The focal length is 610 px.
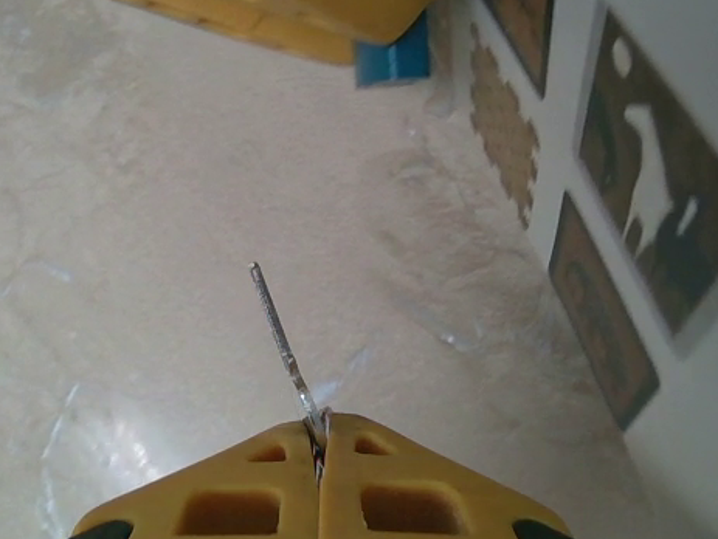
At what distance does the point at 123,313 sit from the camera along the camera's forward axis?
181 millimetres

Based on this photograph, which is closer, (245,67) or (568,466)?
(568,466)

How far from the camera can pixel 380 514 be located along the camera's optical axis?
0.08m

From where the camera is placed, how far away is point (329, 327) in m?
0.17

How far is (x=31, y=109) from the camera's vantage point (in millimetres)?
214

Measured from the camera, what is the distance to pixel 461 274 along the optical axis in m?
0.16

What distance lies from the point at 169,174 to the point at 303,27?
102 mm

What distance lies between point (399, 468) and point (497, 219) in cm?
9.8

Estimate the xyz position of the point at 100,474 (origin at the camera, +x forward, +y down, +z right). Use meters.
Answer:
(0.168, 0.057, -0.072)

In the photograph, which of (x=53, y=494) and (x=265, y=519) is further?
(x=53, y=494)

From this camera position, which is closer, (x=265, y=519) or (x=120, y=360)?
(x=265, y=519)

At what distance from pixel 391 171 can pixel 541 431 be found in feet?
0.26

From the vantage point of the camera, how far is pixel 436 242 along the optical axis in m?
0.17

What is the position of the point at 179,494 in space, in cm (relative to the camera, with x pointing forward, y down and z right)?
(7.0, 2.6, -2.1)

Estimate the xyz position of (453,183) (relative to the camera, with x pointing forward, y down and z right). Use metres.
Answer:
(0.168, -0.024, 0.026)

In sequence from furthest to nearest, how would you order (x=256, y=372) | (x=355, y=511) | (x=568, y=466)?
(x=256, y=372) → (x=568, y=466) → (x=355, y=511)

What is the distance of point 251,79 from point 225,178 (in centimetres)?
3.5

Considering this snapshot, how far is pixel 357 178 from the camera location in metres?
0.17

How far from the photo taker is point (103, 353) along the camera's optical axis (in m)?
0.18

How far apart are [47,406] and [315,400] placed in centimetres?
8.4

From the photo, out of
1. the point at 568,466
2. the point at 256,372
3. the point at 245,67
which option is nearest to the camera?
the point at 568,466

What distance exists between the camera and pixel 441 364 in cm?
15.6

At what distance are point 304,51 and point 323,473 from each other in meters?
0.07
